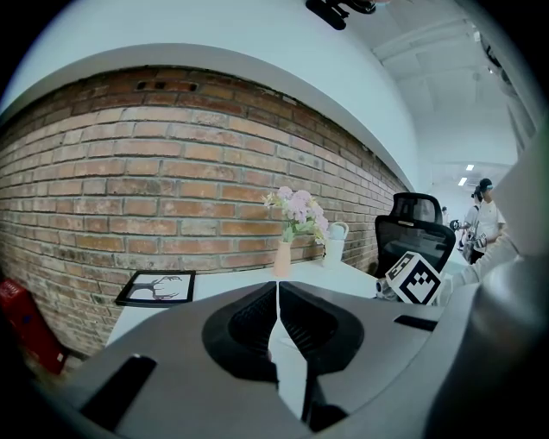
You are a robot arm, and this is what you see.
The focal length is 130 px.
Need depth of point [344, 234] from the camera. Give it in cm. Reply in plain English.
The camera is separated from point [344, 234] by 50.6 cm.

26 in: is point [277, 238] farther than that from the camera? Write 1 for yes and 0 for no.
0

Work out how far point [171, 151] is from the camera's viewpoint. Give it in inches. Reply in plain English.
Point [171, 151] appears at a camera distance of 11.6 in.

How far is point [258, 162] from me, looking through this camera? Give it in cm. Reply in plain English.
Point [258, 162] lies at roughly 42.2 cm from the camera.

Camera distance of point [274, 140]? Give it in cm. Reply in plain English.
From the viewpoint of this photo, point [274, 140] is 43.4 cm away.

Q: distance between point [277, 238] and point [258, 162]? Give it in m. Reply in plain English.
Point [258, 162] lies at a distance from point [277, 238] of about 0.287 m.

